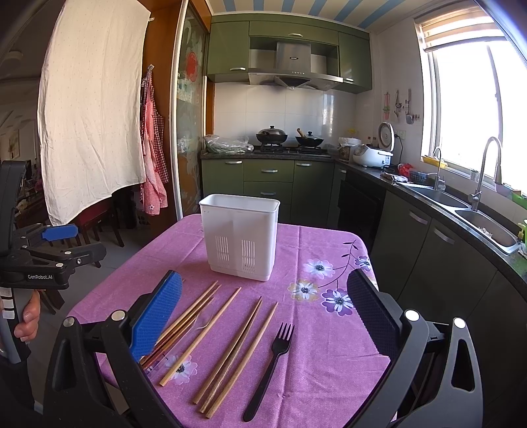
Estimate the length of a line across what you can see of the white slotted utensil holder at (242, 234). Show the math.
Actual size ≈ 16.4 cm
Edge pixels: (232, 275), (240, 195)
Apparent size = sqrt((240 - 232)^2 + (275 - 195)^2) = 80 px
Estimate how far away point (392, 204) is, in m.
0.942
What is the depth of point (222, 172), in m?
1.858
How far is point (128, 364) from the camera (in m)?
0.042
